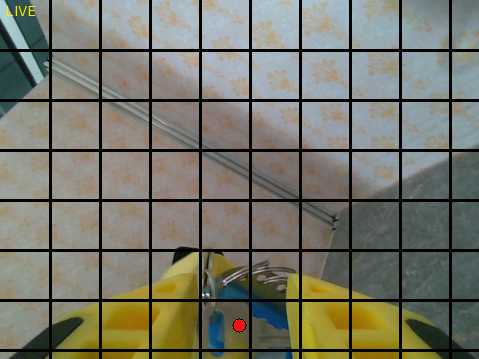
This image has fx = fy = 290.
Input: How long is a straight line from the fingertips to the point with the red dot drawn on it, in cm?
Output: About 4.8 cm.
